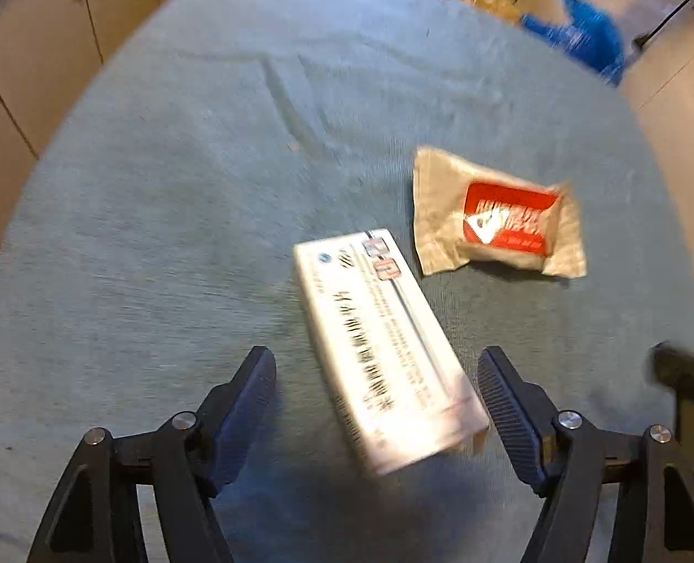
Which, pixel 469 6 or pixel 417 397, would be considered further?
pixel 469 6

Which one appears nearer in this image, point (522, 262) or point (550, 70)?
point (522, 262)

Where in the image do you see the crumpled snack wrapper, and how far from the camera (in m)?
[496, 220], 0.176 m

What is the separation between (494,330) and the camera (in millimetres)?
182

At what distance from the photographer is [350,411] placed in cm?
12.4

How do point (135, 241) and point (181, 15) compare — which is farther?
point (181, 15)

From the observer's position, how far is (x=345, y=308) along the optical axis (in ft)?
0.471

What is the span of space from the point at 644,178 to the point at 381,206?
1.292 feet

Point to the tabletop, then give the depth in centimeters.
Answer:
[169, 182], 16.9 centimeters

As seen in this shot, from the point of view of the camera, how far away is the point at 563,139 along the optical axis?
268 millimetres

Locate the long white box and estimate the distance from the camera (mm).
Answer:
(385,352), 136 mm

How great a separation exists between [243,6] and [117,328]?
30.5 centimetres

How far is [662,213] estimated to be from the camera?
0.287 meters

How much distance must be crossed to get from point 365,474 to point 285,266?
0.111 m

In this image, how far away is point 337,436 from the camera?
148mm

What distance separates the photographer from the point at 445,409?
0.126m

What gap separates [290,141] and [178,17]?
8.25 inches

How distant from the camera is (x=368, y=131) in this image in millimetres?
210

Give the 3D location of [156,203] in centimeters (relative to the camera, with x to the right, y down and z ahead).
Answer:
(-10.7, -4.1, 16.4)

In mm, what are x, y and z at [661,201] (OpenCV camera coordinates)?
(419, -101, 296)
